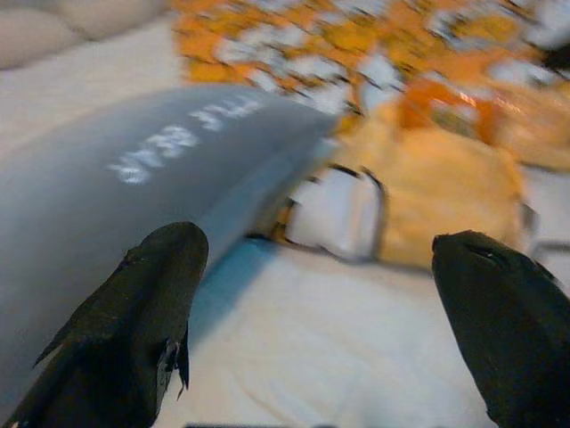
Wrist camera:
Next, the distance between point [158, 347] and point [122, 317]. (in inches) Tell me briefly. About 0.5 inches.
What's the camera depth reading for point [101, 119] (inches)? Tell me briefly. It's about 11.7 inches away.
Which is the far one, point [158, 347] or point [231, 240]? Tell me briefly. Point [231, 240], I'd say.
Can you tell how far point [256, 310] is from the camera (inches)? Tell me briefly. 13.1 inches, roughly.
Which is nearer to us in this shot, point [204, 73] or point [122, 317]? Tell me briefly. Pretty sure it's point [122, 317].
